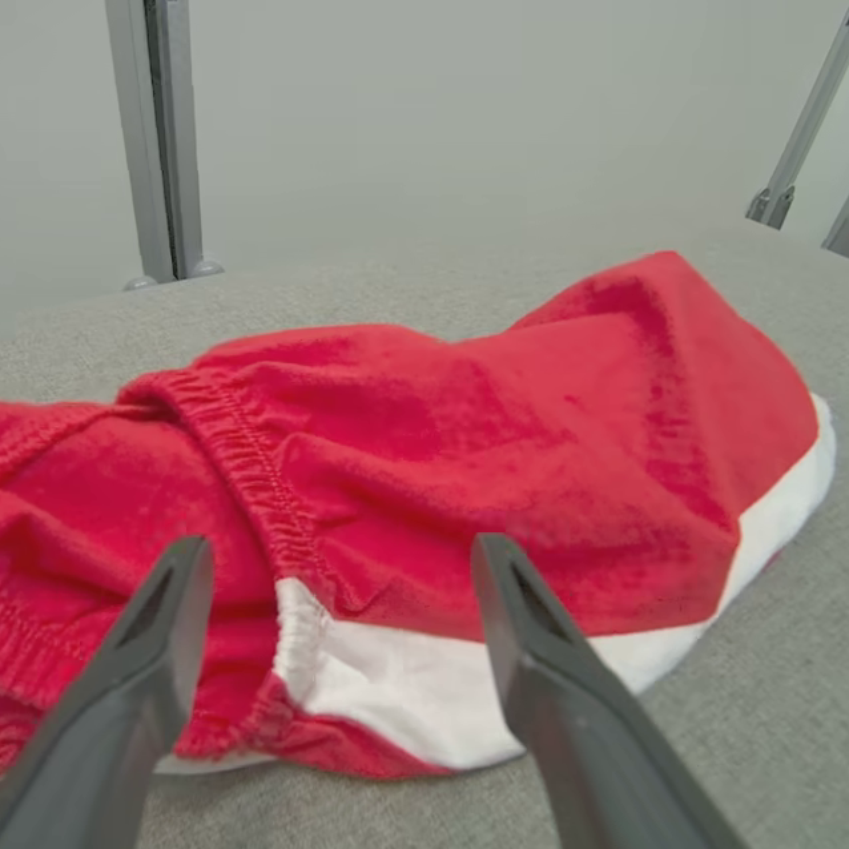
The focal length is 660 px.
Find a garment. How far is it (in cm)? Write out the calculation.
Position in the image: (437, 439)
Endpoints: (235, 340), (316, 769)
Size in the image = √((316 - 235)² + (769 - 340)²) = 437 px
Actual size ≈ 11.1 cm
Distance from the camera = focal length · actual size / size in the image = 660 · 11.1 / 437 = 16.8 cm
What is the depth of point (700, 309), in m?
0.22
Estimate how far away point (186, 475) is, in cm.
14.8
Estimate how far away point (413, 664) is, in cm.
15.9
